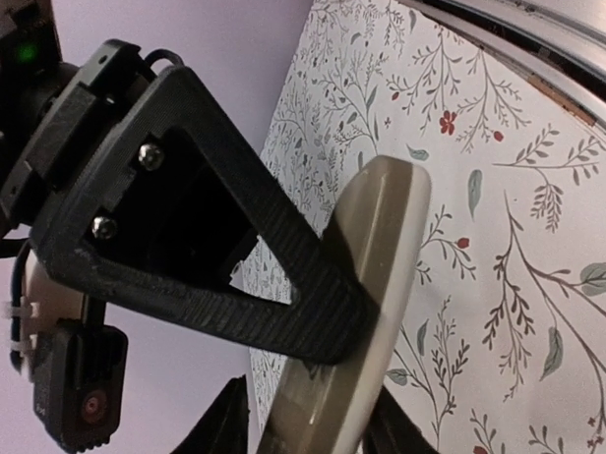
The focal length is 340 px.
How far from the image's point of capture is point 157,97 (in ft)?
0.245

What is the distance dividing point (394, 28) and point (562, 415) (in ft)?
1.097

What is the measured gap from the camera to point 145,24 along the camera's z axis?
1.811ft

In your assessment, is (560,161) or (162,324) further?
(162,324)

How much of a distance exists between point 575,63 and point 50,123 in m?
0.228

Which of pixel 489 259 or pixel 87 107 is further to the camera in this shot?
pixel 489 259

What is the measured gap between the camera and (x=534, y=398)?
0.422 ft

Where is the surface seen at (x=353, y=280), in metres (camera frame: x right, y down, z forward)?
(0.011, 0.012, 0.072)

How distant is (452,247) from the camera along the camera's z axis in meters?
0.205

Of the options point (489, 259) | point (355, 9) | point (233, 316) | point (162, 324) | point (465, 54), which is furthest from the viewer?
point (162, 324)

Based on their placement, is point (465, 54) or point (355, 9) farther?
point (355, 9)

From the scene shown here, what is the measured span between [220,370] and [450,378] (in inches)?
23.72

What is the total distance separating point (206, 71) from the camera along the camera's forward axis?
66.0cm

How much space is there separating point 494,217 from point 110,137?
0.189 metres

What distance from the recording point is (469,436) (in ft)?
0.529

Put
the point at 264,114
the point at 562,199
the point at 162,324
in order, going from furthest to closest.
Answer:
the point at 264,114
the point at 162,324
the point at 562,199

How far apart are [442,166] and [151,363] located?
0.682 m

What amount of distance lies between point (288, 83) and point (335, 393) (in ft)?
2.102

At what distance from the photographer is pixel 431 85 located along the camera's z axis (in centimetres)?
23.2

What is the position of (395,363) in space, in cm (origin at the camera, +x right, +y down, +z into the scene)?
(7.3, 10.8, 24.4)

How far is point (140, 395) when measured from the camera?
57.7 centimetres

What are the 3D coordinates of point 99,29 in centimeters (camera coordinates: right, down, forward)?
(-42.9, -41.4, 53.3)

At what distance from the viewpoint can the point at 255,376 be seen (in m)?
0.657
